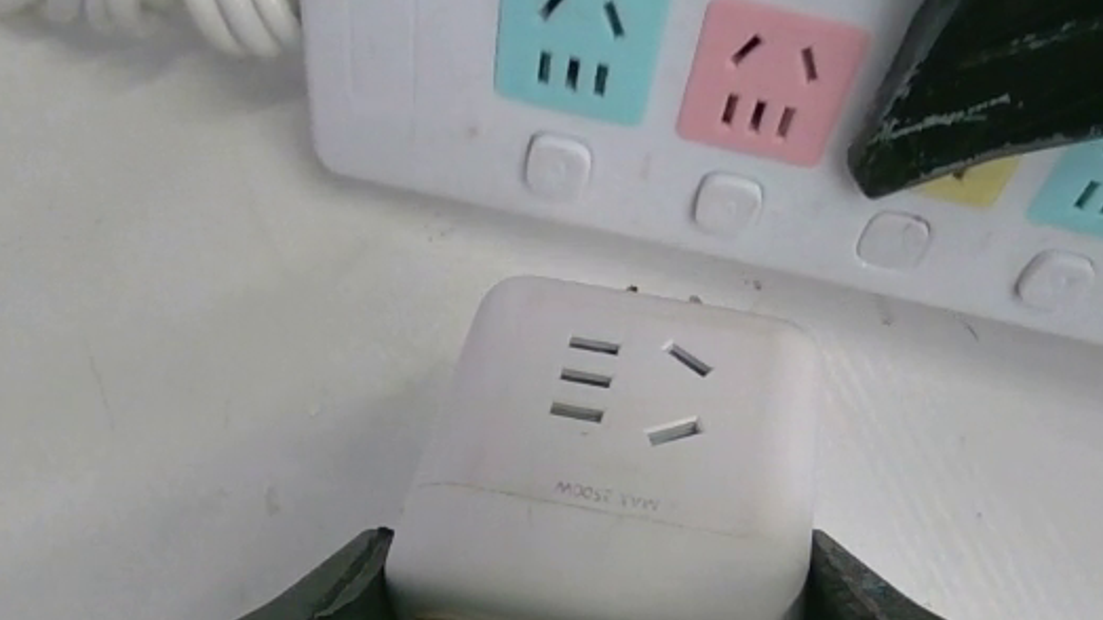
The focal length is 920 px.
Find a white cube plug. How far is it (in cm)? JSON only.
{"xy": [614, 462], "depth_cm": 13.4}
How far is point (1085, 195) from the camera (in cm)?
20.0
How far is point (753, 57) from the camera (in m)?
0.183
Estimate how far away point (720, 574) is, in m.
0.126
